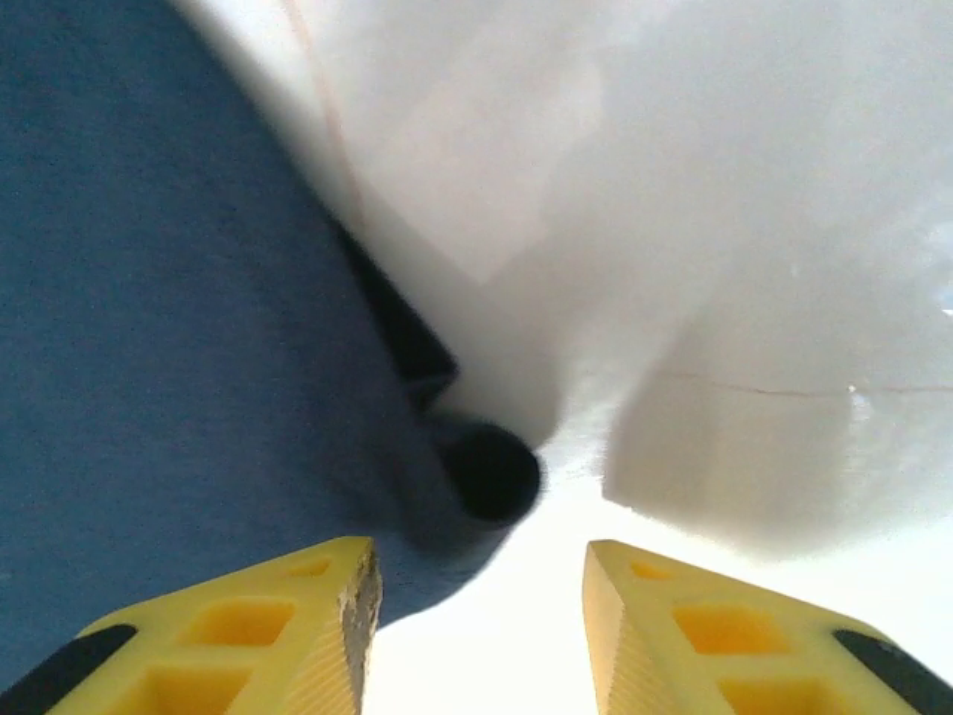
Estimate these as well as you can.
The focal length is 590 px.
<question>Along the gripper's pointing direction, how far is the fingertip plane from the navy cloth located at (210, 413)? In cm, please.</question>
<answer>3.3 cm</answer>
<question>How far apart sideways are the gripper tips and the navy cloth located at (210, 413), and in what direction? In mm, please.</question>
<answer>left: 56 mm</answer>
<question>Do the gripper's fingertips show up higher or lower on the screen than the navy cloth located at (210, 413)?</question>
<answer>lower</answer>
